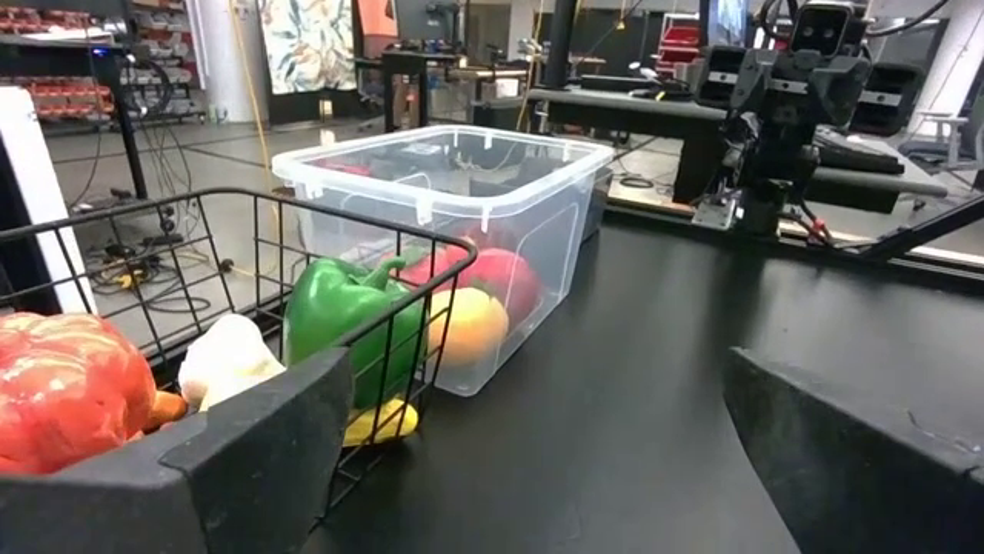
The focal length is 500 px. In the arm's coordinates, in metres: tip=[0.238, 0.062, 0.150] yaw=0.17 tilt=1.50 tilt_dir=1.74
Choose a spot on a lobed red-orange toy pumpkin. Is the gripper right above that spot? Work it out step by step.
Lobed red-orange toy pumpkin: at (77, 379)
Spot straight below the gripper: below the image
Gap right in the image: about -0.159 m
Gap up in the image: about 0.056 m
Image right, in the arm's axes = (cos(yaw), sin(yaw)) = (cos(0.17), sin(0.17)) = (0.986, 0.169)
Image up, in the arm's axes = (-sin(yaw), cos(yaw)) = (-0.169, 0.986)
Move = gap right * image right + gap up * image up = -0.159 * (0.986, 0.169) + 0.056 * (-0.169, 0.986) = (-0.166, 0.028) m
Goal = tip + move = (0.238, 0.062) + (-0.166, 0.028) = (0.072, 0.090) m
Length of the move = sqrt((-0.166)^2 + 0.028^2) = 0.168 m
Lined up (within 0.02 m)? 0.168 >= 0.02, so no
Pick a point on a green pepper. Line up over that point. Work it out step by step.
Green pepper: at (340, 297)
Spot straight below the gripper: below the image
Gap right in the image: about -0.084 m
Gap up in the image: about 0.126 m
Image right, in the arm's axes = (cos(yaw), sin(yaw)) = (cos(0.17), sin(0.17)) = (0.986, 0.169)
Image up, in the arm's axes = (-sin(yaw), cos(yaw)) = (-0.169, 0.986)
Move = gap right * image right + gap up * image up = -0.084 * (0.986, 0.169) + 0.126 * (-0.169, 0.986) = (-0.104, 0.110) m
Goal = tip + move = (0.238, 0.062) + (-0.104, 0.110) = (0.134, 0.172) m
Length of the move = sqrt((-0.104)^2 + 0.110^2) = 0.151 m
Already lined up (within 0.02 m)? 0.151 >= 0.02, so no
